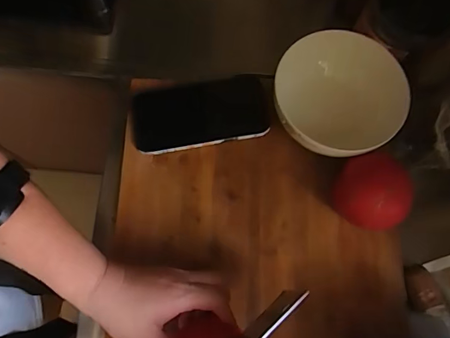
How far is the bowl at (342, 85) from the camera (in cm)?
46.9
